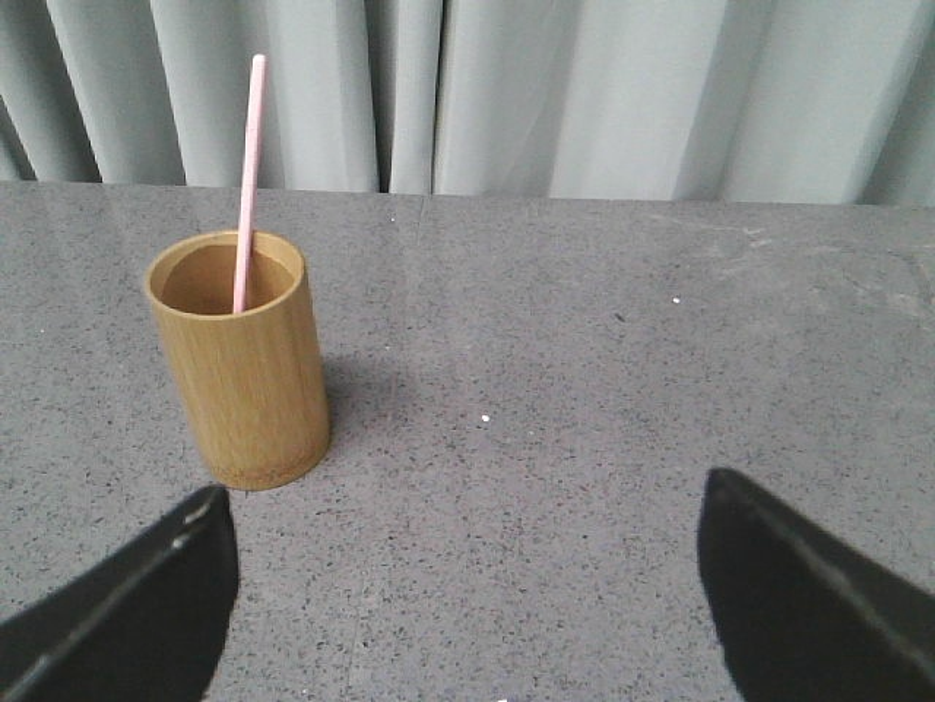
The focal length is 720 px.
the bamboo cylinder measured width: 0.075 m.
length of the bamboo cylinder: 0.147 m.
